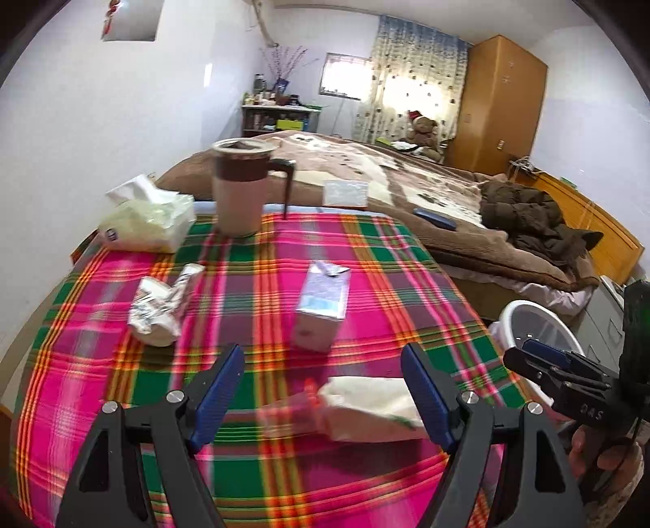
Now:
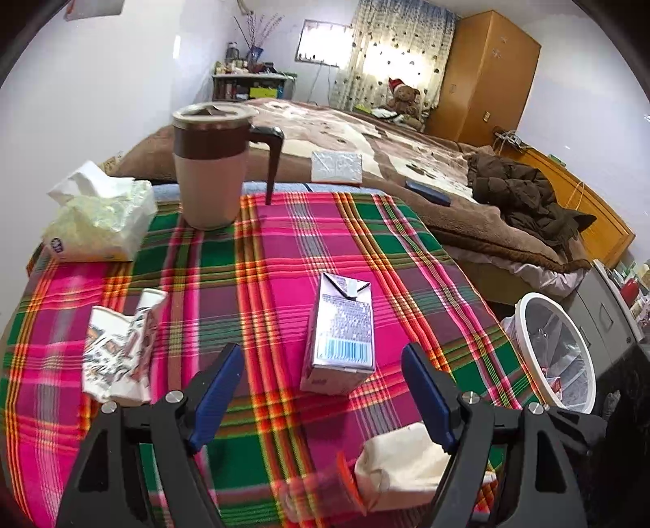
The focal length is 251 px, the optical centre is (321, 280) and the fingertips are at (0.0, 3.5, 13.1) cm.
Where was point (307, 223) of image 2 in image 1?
[314, 236]
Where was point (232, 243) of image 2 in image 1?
[253, 247]
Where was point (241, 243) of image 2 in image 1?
[261, 247]
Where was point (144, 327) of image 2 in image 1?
[185, 286]
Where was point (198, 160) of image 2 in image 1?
[231, 181]
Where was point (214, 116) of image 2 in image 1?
[243, 149]
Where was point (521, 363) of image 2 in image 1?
[500, 355]
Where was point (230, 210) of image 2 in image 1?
[254, 223]
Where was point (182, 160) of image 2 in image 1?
[218, 181]
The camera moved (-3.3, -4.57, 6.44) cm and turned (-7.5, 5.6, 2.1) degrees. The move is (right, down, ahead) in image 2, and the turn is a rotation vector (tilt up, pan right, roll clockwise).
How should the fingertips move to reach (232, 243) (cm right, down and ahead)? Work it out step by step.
In image 1: (253, 247)
Lens distortion: small
Corrected for the turn = (253, 247) rotated by (7.5, -5.6, -2.1) degrees = (222, 214)
Disparity in y = 214 - 243 = -29 px
Pixels from centre = 214 - 280 = -66 px
Depth = (focal length × move down - pixels from centre × move ahead) / disparity = (251 × (-4.57) - (-66) × 6.44) / (-29) = (-1147.07 - (-425.04)) / (-29) = -722.03 / (-29) = 24.9 cm
Right of the camera ≈ -9.4 cm
Down from the camera ≈ -3.9 cm
From the fingertips = (right, down, depth) - fingertips = (-9.4, -3.9, 24.9) - (0.0, 3.5, 13.1) = (-9.4, -7.4, 11.8) cm
If I closed now, would that point be between the fingertips? no
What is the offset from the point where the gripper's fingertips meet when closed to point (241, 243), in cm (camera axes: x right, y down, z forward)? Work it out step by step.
In image 1: (261, 247)
Lens distortion: small
Corrected for the turn = (261, 247) rotated by (7.5, -5.6, -2.1) degrees = (230, 214)
Disparity in y = 214 - 243 = -29 px
Pixels from centre = 214 - 280 = -66 px
Depth = (focal length × move down - pixels from centre × move ahead) / disparity = (251 × (-4.57) - (-66) × 6.44) / (-29) = (-1147.07 - (-425.04)) / (-29) = -722.03 / (-29) = 24.9 cm
Right of the camera ≈ -8.3 cm
Down from the camera ≈ -3.9 cm
From the fingertips = (right, down, depth) - fingertips = (-8.3, -3.9, 24.9) - (0.0, 3.5, 13.1) = (-8.3, -7.4, 11.8) cm
If I closed now, would that point be between the fingertips? no
